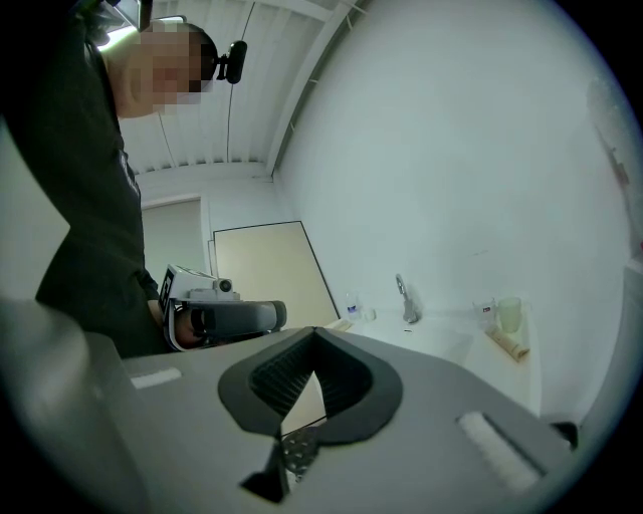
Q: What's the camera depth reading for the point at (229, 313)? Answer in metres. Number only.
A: 0.11
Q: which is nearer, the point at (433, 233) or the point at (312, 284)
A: point at (433, 233)
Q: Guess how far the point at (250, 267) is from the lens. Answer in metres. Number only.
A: 1.24
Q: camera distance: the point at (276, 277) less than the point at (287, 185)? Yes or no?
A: Yes.
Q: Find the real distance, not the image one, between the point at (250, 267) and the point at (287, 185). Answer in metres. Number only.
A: 1.12
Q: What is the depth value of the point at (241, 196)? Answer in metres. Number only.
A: 1.76
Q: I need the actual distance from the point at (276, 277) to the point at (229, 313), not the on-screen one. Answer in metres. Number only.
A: 1.22
